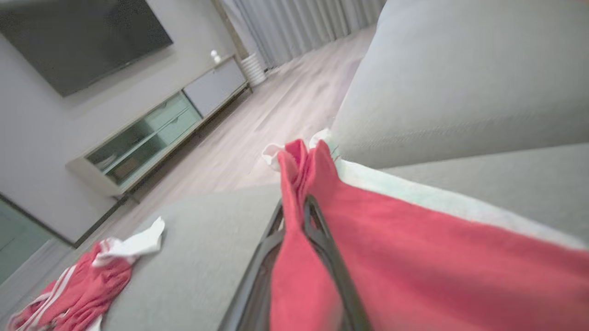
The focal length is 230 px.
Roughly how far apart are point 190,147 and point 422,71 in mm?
2273

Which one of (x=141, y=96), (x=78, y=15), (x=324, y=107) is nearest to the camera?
(x=324, y=107)

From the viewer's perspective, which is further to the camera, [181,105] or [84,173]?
[181,105]

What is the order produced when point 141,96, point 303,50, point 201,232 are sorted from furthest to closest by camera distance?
point 303,50 → point 141,96 → point 201,232

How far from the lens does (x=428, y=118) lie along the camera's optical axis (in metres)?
0.37

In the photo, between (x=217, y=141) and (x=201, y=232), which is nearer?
(x=201, y=232)

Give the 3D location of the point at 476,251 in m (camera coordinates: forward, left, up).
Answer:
(0.142, -0.116, -0.043)

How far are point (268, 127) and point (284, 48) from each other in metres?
2.33

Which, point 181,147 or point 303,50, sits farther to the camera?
point 303,50

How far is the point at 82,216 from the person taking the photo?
1.72 metres

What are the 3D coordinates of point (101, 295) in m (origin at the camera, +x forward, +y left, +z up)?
(0.310, 0.274, -0.159)

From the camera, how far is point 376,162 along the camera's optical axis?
16.28 inches

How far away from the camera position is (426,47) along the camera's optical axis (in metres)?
0.51

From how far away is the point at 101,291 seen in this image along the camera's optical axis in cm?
31.1

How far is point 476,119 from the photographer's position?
325 mm

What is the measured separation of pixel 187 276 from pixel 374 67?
637mm

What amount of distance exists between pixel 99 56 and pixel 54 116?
58.9 centimetres

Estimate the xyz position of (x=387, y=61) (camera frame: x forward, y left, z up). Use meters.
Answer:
(0.576, -0.238, 0.314)

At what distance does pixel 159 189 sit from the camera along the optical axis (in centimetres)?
180.4

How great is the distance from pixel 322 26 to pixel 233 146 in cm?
239.8

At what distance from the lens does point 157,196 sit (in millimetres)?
1710

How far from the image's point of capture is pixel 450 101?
35.8 centimetres

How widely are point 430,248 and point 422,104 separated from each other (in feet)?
1.06
